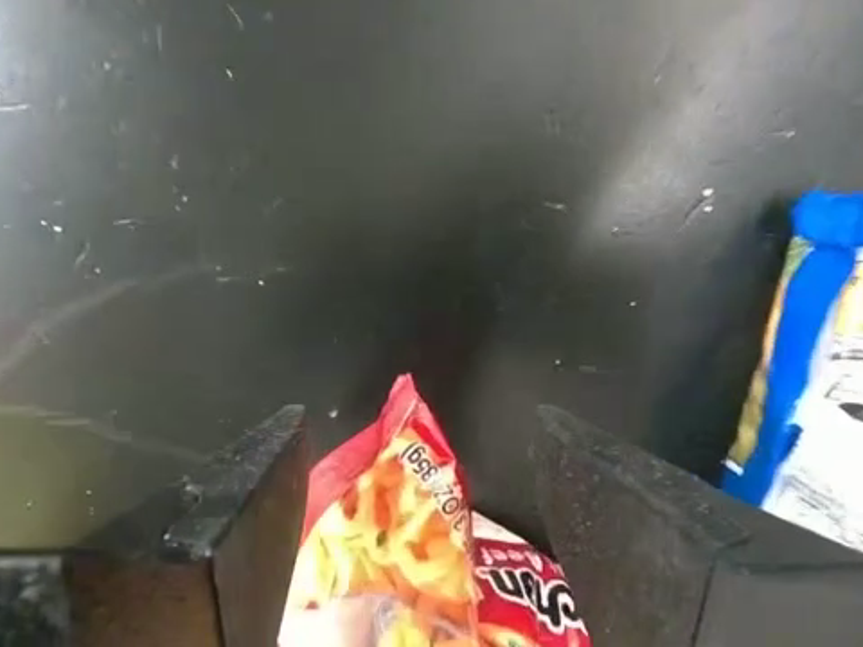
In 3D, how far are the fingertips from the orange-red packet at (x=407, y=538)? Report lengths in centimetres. 1.9 centimetres
